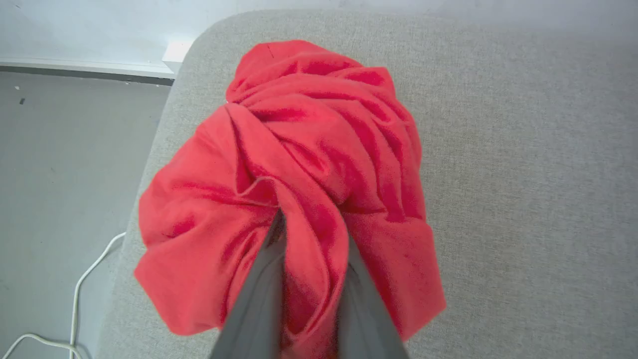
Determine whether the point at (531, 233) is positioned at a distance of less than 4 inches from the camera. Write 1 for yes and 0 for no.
0
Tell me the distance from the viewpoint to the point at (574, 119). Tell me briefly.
In this image, the depth of the point at (574, 119) is roughly 193 millimetres.
